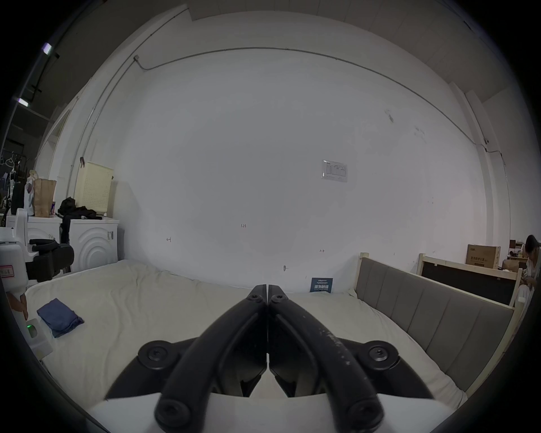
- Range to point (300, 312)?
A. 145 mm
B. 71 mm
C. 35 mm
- B. 71 mm
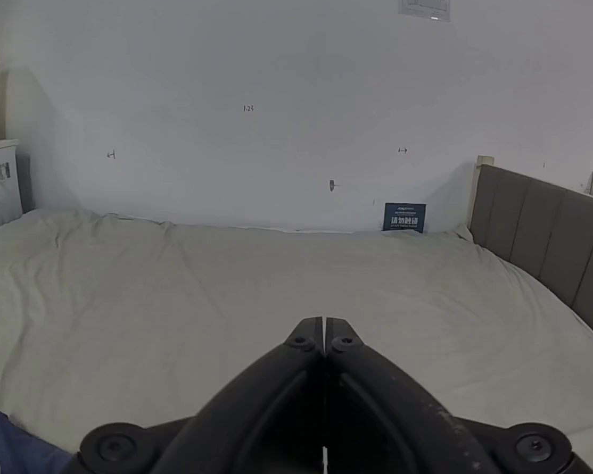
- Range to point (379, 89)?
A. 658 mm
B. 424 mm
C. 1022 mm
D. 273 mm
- C. 1022 mm
